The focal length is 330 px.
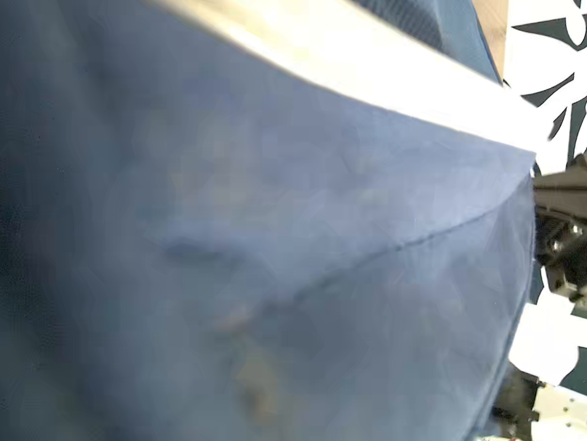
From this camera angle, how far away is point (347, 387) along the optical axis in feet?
0.28

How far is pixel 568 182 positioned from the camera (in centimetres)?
20.1

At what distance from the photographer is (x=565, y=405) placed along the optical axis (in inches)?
14.89

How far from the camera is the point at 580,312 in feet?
2.00

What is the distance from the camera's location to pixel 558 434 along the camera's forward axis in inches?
14.99

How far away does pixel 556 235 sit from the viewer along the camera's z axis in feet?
0.69

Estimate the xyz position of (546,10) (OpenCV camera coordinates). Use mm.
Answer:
(528, -415, 586)

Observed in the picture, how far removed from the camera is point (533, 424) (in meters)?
0.40

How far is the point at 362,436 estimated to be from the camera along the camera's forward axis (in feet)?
0.23

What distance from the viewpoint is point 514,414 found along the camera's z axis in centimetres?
41.7
